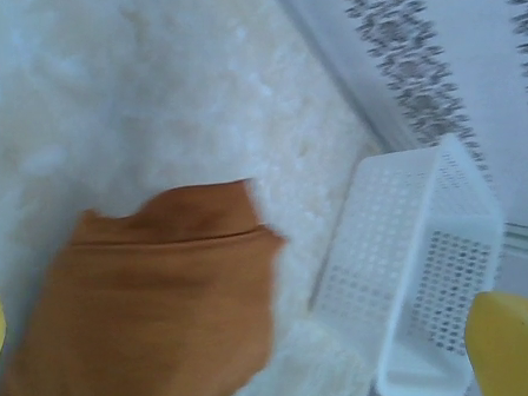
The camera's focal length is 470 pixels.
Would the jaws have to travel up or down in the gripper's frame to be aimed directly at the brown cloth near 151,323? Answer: Down
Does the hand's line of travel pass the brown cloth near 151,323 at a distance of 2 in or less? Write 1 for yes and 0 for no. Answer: 0
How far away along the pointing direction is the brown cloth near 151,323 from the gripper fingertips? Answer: About 2.2 in
